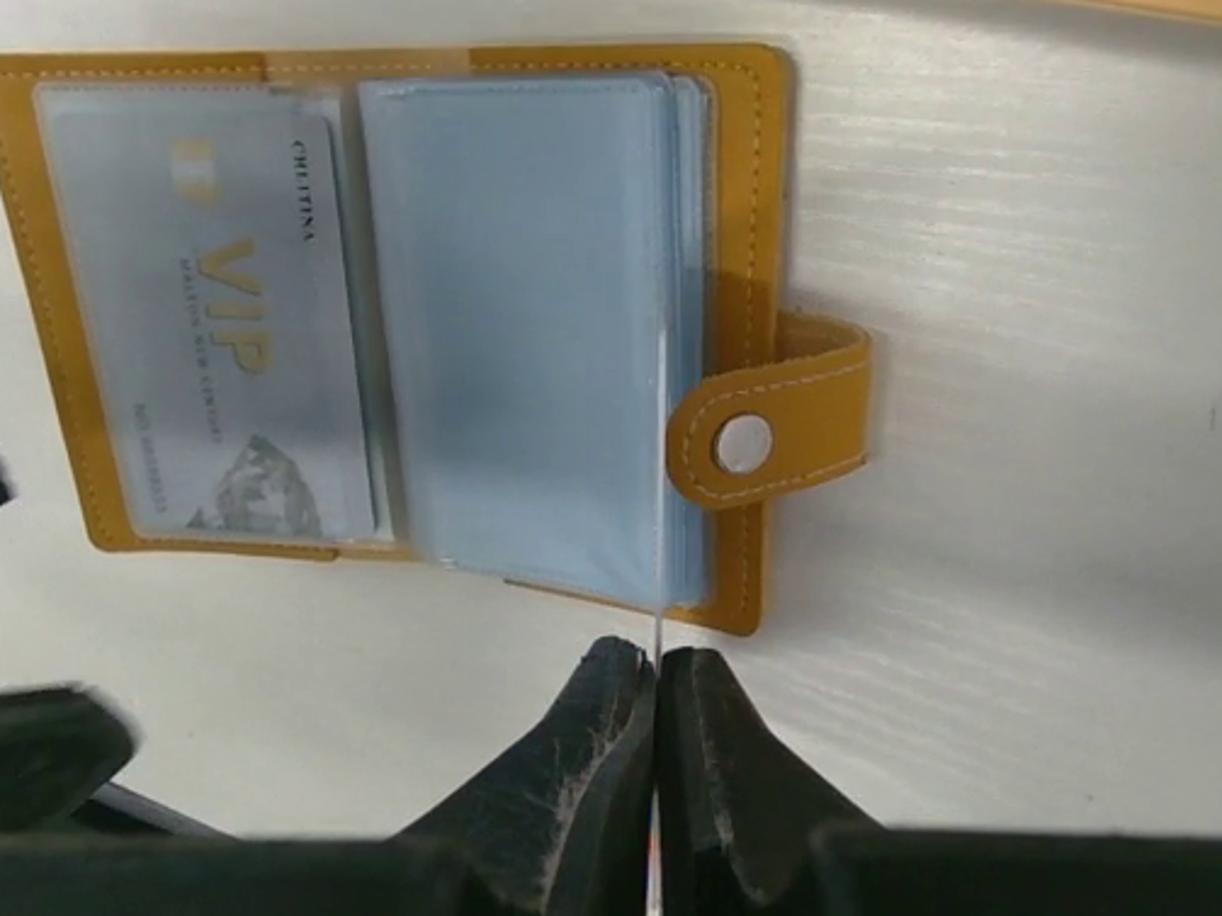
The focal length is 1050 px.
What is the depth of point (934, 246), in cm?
16.4
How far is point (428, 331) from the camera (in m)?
0.197
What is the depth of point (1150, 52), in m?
0.142
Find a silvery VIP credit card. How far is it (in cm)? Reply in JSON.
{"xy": [193, 166], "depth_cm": 19.5}
